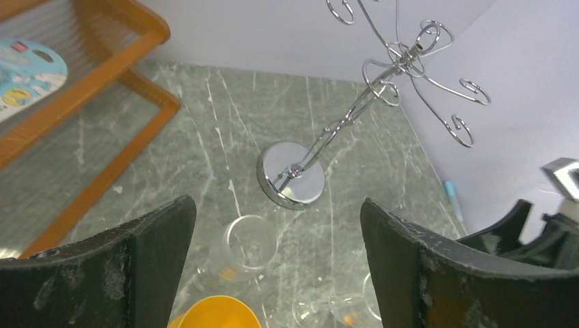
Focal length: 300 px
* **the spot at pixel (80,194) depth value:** 39.9 centimetres
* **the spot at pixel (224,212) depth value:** 50.1 centimetres
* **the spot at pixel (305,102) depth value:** 72.7 centimetres
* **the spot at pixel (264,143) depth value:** 60.8 centimetres
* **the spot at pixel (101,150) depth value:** 45.4 centimetres
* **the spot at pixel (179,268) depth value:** 12.7 centimetres
